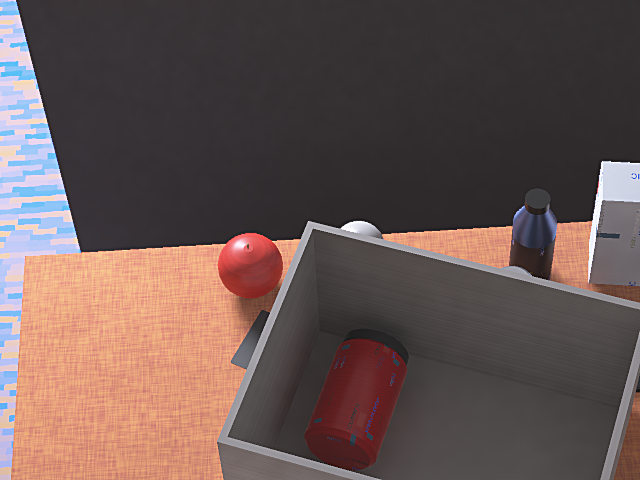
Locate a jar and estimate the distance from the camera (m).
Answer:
(357, 400), 1.972 m

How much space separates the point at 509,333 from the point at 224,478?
1.251ft

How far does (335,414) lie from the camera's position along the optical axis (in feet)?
6.440

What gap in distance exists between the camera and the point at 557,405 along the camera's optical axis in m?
2.059

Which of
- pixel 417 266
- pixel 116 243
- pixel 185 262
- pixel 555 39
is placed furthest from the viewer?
pixel 116 243

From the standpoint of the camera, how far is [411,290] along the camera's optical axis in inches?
78.45

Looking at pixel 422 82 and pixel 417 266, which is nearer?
pixel 417 266

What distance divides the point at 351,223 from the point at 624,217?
1.123 ft

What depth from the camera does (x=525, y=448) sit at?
6.648 ft

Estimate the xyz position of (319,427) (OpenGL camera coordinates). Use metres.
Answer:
(-0.001, -0.214, -1.961)

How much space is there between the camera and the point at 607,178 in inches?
80.37

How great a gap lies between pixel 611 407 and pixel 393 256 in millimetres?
338

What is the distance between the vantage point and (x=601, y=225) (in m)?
2.062

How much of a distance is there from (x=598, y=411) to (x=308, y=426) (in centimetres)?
35.3

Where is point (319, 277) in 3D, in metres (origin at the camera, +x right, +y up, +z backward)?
(-0.001, -0.044, -2.034)

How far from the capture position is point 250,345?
2127 mm

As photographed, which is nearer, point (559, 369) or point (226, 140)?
point (559, 369)

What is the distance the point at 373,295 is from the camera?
2027 millimetres
